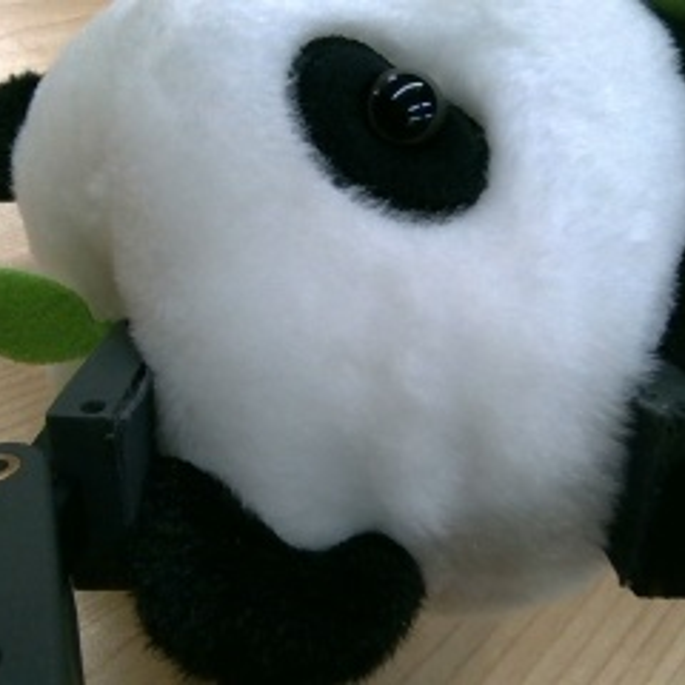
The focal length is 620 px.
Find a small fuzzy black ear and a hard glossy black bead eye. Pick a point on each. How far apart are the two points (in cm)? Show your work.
Small fuzzy black ear: pixel (264, 612), depth ≈ 8.5 cm
Hard glossy black bead eye: pixel (409, 109), depth ≈ 9.0 cm
Difference in the image plane ≈ 7.4 cm
Depth difference = 9.0 - 8.5 = 0.5 cm
Distance = √(difference in the image plane² + depth difference²) = √(7.4² + 0.5²) = 7.4 cm
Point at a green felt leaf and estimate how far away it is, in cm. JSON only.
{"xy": [12, 309], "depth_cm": 11.6}
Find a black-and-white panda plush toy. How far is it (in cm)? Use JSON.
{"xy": [378, 204], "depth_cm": 9.1}
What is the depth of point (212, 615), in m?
0.073
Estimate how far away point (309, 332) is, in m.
0.091
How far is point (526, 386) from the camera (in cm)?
8.7
